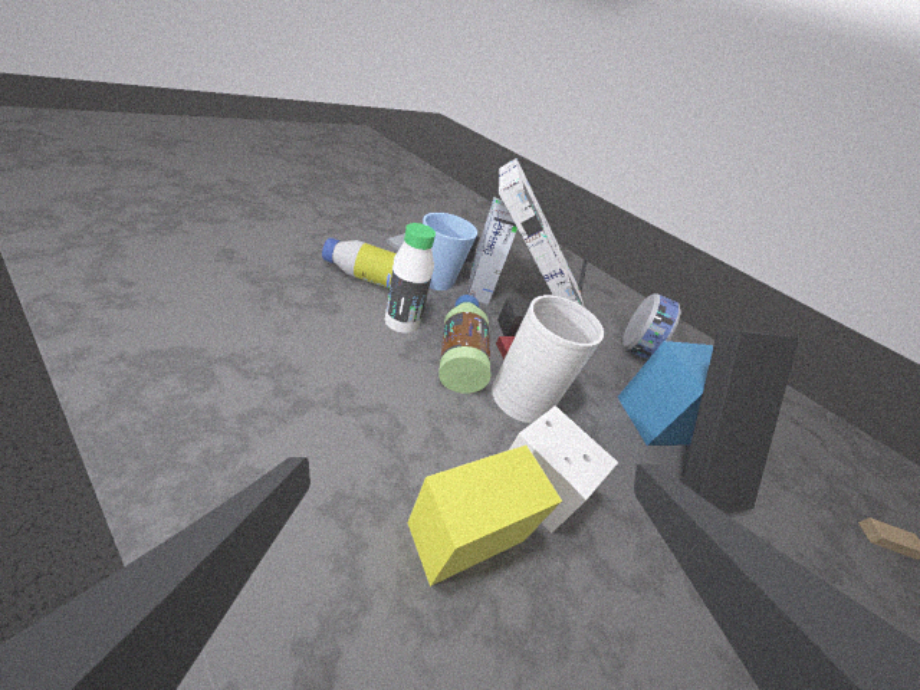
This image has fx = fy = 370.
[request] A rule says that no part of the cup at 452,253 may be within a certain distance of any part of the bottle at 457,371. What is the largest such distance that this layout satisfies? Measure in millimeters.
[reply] 56
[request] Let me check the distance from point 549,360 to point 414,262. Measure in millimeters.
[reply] 165
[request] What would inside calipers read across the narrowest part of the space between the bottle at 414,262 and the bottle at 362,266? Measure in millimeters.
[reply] 21
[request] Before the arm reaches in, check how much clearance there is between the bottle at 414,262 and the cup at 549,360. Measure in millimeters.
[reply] 111
